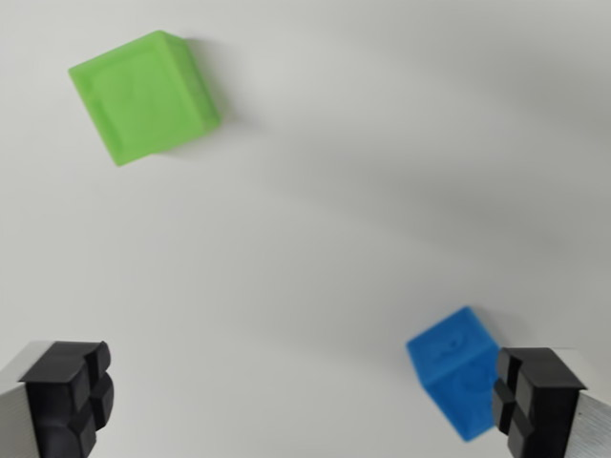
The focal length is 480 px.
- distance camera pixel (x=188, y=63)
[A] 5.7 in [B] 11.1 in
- B
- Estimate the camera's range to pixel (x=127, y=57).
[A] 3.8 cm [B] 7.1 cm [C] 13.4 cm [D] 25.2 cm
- D
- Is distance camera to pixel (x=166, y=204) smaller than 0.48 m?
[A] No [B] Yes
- B
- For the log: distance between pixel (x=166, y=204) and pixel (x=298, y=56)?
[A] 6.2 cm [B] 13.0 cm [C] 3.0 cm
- B
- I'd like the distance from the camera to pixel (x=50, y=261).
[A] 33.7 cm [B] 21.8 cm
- A
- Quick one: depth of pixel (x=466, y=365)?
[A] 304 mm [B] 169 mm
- A
